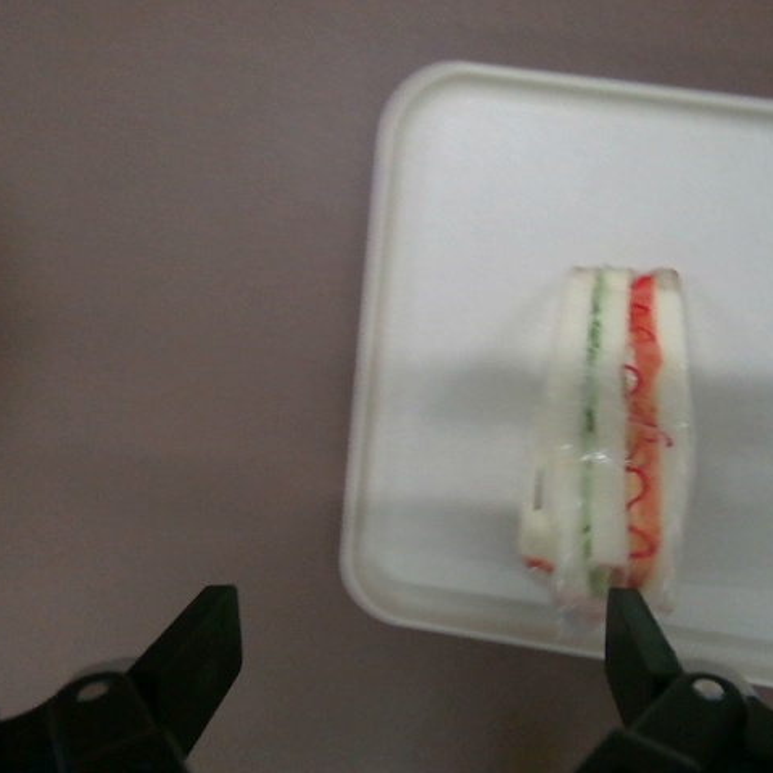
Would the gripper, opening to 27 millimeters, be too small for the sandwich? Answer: Yes.
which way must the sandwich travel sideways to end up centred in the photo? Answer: Left.
